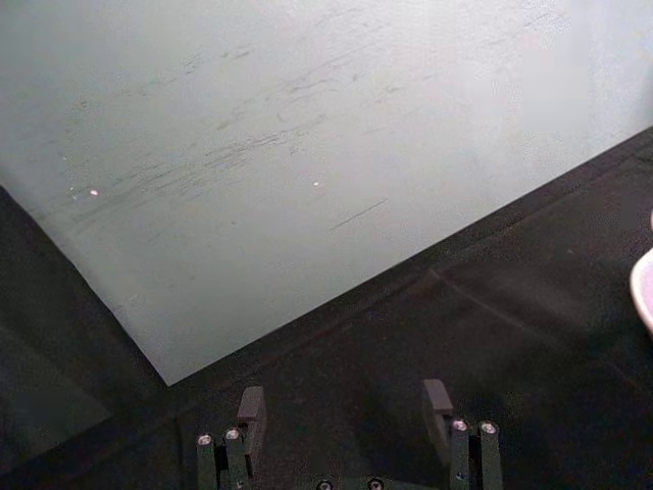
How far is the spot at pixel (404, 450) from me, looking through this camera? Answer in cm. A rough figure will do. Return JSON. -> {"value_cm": 27}
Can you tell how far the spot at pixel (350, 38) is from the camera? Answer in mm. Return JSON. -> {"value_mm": 672}
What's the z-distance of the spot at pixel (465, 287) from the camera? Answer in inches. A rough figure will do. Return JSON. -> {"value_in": 15}
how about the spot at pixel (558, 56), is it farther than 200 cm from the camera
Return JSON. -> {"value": false}
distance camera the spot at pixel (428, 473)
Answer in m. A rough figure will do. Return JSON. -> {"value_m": 0.25}
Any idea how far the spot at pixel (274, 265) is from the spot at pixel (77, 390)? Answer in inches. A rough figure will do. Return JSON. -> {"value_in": 14}
